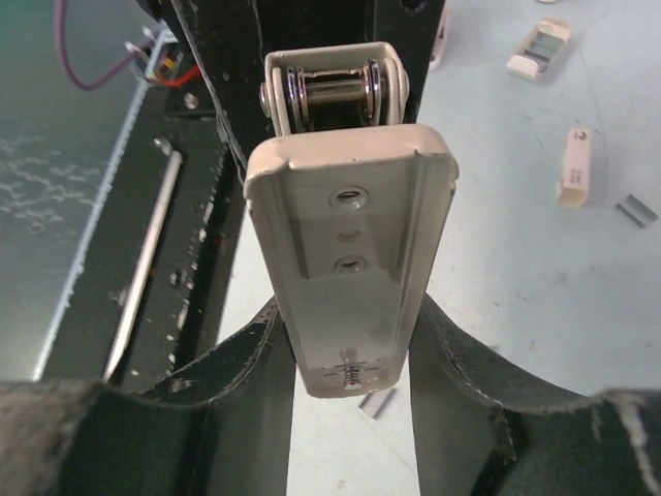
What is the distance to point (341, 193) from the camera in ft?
0.250

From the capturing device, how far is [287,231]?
3.27 inches

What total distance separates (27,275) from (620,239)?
1.709ft

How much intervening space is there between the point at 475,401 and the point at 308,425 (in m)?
0.284

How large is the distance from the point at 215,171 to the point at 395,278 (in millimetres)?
373

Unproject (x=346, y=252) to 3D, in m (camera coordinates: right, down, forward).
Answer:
(0.003, 0.001, 0.090)

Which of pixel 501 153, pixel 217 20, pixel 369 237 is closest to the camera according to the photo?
pixel 369 237

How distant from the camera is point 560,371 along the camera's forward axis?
0.968 feet

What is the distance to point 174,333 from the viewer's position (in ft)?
1.241

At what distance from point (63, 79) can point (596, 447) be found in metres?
0.663

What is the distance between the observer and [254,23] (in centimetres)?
12.0

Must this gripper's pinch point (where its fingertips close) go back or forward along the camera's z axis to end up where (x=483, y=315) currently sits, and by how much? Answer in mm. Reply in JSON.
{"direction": "forward", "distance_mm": 174}

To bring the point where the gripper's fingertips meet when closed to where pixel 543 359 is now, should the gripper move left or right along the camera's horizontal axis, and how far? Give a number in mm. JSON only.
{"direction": "right", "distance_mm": 141}

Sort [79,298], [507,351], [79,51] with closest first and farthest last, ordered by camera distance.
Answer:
[507,351] → [79,298] → [79,51]

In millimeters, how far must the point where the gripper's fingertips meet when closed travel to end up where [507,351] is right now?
206

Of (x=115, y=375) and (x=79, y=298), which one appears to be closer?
(x=115, y=375)

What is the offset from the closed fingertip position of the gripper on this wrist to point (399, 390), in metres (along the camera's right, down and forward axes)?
(0.041, 0.085, 0.168)

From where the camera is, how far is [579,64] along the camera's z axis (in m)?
0.391

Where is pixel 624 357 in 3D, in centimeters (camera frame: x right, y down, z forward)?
(20.0, 7.4, 28.8)

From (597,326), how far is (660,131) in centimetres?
17.8

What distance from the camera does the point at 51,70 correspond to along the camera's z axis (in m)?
0.569

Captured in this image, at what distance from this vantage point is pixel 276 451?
0.320 ft

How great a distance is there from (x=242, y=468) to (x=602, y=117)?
16.15 inches

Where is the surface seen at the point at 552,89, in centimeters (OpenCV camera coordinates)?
(20.0, -14.3, 38.7)

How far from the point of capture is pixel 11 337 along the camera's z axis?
41.4 cm

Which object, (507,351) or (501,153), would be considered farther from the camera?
(501,153)

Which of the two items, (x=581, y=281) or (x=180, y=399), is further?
(x=581, y=281)
